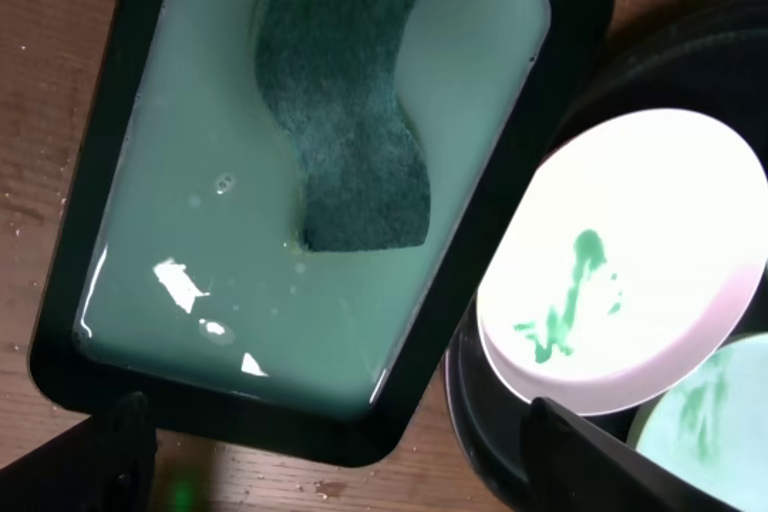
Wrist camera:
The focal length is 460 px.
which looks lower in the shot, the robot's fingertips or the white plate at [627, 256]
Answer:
The robot's fingertips
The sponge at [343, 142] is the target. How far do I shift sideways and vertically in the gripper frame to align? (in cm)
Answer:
Right: 0.2 cm, then up: 2.7 cm
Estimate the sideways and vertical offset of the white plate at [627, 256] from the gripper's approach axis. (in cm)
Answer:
Right: 17.4 cm, then down: 4.9 cm
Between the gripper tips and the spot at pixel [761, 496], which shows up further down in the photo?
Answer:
The spot at pixel [761, 496]
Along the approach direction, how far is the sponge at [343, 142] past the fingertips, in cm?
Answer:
13.7 cm
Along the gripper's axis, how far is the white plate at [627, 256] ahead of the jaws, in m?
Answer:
0.177 m
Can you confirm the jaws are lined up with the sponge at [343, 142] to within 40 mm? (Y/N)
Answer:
Y
